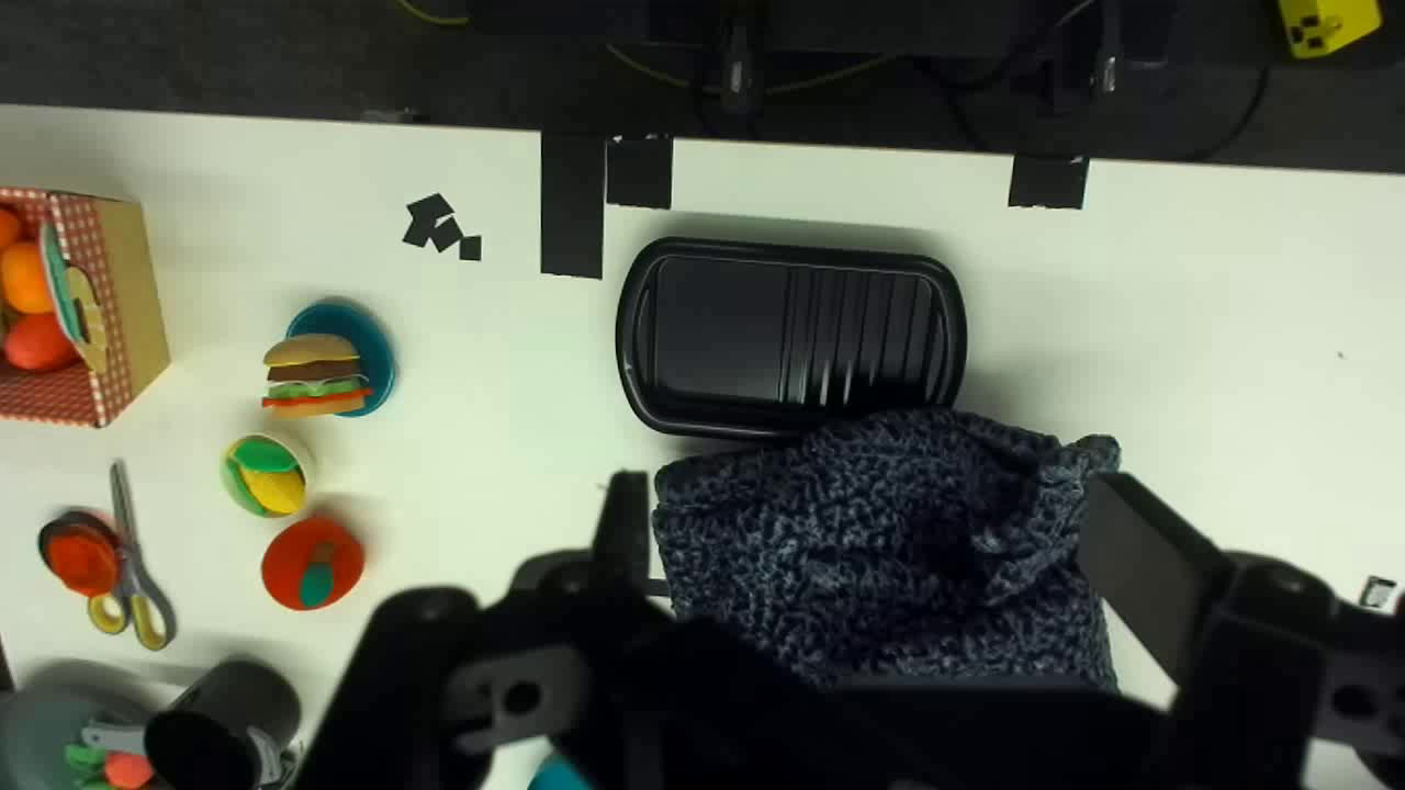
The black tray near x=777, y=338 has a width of fourteen centimetres.
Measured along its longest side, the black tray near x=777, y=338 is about twenty-six centimetres.
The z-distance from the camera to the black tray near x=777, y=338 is sixty-two centimetres.
